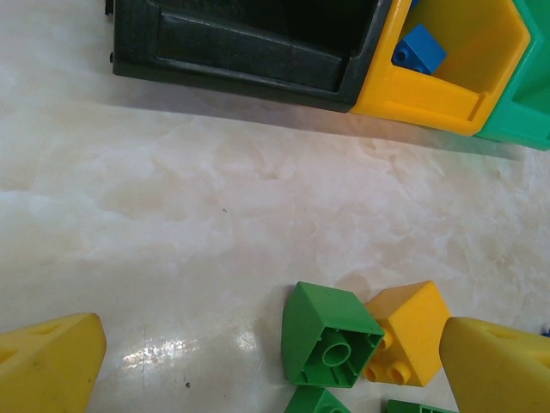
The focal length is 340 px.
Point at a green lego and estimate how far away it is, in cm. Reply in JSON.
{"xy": [331, 335], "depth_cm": 13.9}
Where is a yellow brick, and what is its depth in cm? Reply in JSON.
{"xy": [411, 313], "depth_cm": 15.0}
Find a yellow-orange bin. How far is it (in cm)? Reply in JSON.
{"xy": [484, 36], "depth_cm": 23.1}
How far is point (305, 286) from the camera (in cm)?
15.1
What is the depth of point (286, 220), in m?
0.174
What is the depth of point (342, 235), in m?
0.189
